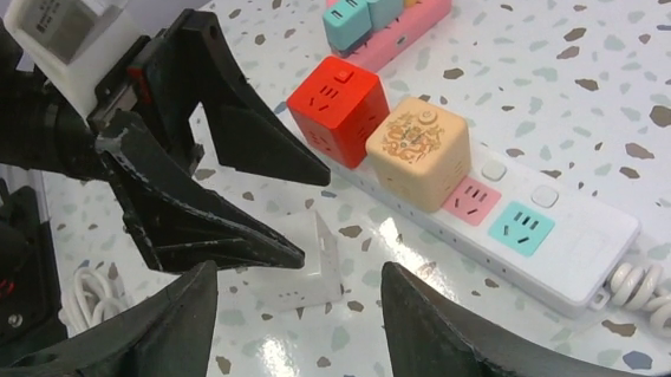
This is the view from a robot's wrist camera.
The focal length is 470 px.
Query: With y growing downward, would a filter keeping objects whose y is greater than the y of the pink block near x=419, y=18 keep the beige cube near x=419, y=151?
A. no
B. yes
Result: B. yes
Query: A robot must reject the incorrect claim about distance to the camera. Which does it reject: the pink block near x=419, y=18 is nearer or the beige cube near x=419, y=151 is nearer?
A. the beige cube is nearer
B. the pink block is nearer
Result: B. the pink block is nearer
